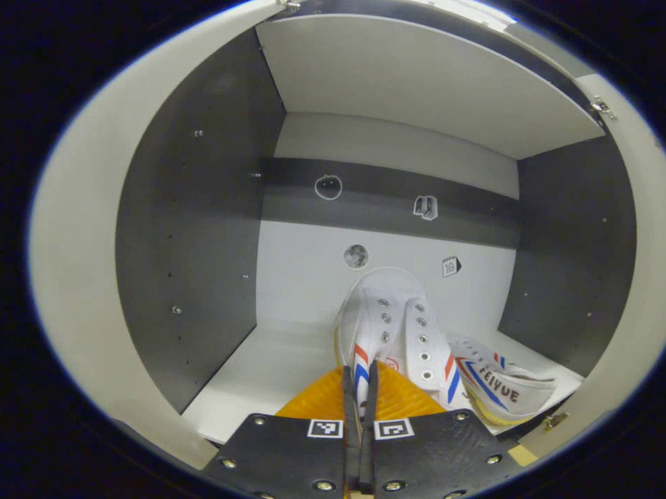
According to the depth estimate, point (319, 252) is 54.1 cm from the camera.
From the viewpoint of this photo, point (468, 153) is 52.0 cm away.
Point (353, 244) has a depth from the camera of 55.2 cm.
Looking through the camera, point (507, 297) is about 56.8 cm away.
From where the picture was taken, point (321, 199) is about 51.0 cm away.
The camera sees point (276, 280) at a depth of 54.2 cm.
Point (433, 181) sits 53.4 cm from the camera.
